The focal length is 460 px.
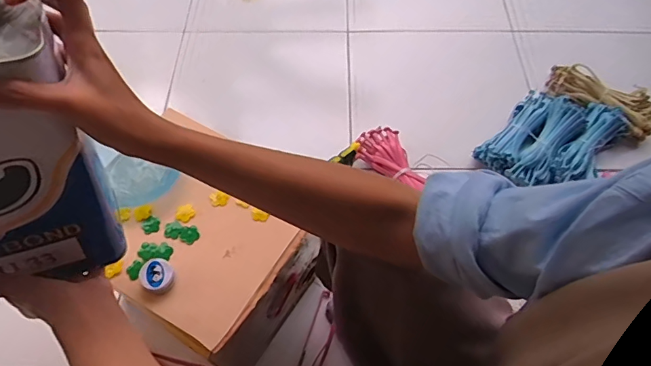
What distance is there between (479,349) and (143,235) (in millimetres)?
403

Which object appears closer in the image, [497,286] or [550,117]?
[497,286]

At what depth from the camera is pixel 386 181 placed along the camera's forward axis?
0.371 metres

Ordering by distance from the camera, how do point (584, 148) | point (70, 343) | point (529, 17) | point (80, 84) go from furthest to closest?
point (529, 17)
point (584, 148)
point (70, 343)
point (80, 84)

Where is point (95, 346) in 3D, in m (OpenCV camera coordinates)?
(-0.170, 0.121, 0.341)

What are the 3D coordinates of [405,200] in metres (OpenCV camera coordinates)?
(0.062, 0.014, 0.359)

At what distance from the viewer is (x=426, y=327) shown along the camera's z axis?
42.9 centimetres

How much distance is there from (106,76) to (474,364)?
39.2cm

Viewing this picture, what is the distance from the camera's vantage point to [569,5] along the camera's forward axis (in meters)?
1.350

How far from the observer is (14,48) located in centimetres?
28.4

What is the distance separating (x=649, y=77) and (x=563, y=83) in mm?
348

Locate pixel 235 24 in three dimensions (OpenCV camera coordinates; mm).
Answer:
(-227, -399, 1163)

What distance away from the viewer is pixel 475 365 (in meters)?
0.426

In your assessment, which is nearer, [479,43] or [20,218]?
[20,218]

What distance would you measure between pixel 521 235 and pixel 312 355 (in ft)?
1.710

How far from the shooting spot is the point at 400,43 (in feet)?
3.686

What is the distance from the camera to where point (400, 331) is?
441 millimetres

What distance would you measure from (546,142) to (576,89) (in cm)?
17.0

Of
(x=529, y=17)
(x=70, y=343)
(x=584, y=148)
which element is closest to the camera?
(x=70, y=343)

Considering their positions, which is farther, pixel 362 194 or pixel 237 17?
pixel 237 17

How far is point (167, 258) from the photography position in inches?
21.84

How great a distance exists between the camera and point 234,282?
0.537 metres

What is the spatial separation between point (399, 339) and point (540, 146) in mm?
571
